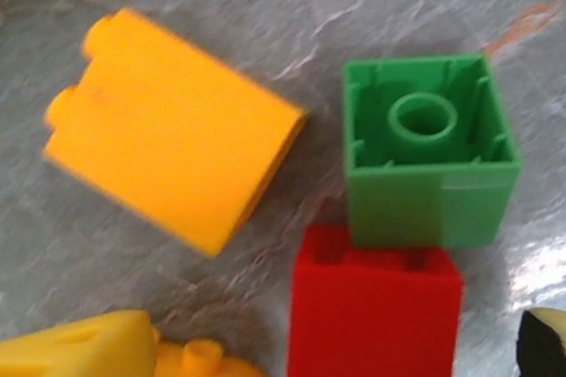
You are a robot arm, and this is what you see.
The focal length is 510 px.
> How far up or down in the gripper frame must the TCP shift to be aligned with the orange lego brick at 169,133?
The up/down offset of the orange lego brick at 169,133 from the tool axis, in the tool frame, is 3.4 cm up.
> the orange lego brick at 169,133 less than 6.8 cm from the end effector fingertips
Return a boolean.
True
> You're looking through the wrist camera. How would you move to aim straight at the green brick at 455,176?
You'd go 2.3 cm to the right and 2.7 cm up.
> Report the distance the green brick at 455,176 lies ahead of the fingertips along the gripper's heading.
Approx. 1.3 cm.
